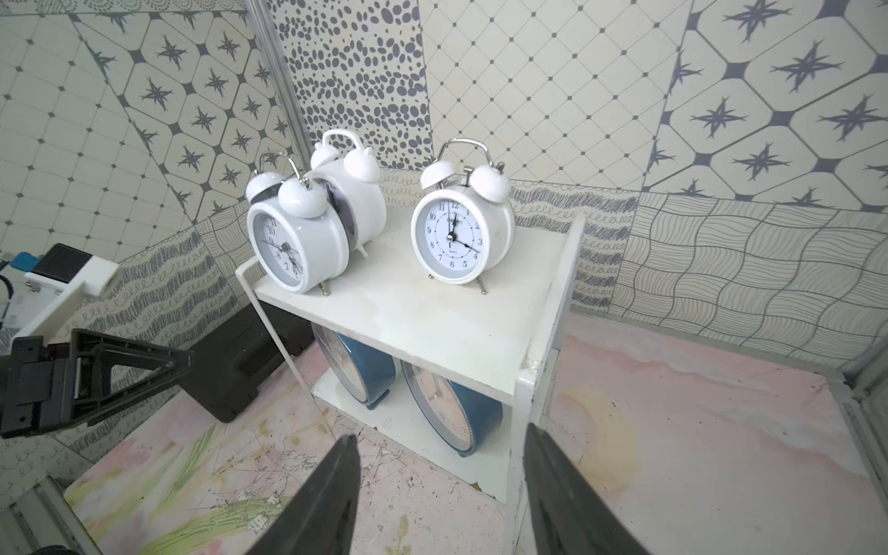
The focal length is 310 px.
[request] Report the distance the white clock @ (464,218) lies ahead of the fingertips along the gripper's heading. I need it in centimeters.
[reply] 17.2 centimeters.
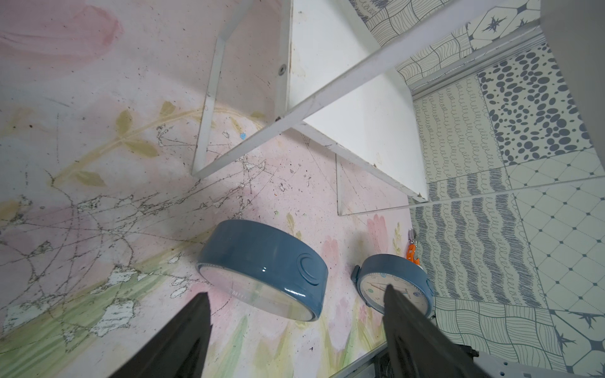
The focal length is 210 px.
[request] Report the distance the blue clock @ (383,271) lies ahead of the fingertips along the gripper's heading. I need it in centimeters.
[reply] 19.6 centimeters.
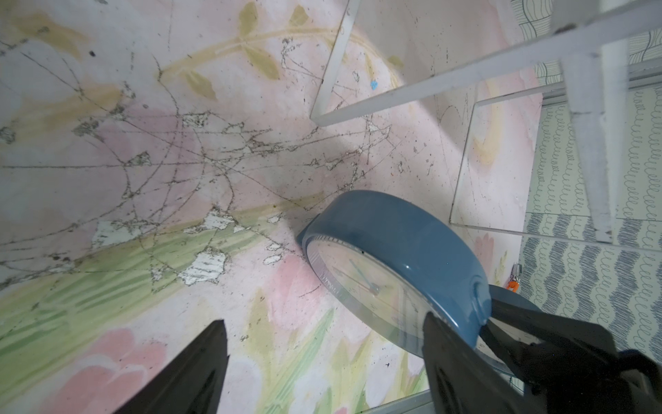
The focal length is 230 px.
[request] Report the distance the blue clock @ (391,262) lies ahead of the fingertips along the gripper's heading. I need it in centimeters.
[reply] 2.6 centimeters.
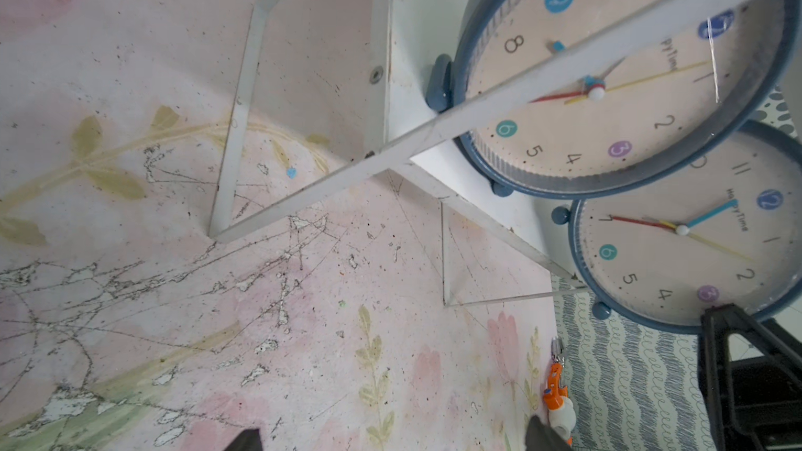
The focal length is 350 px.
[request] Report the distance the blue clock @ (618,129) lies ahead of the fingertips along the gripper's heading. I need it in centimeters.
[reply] 11.2 centimeters.
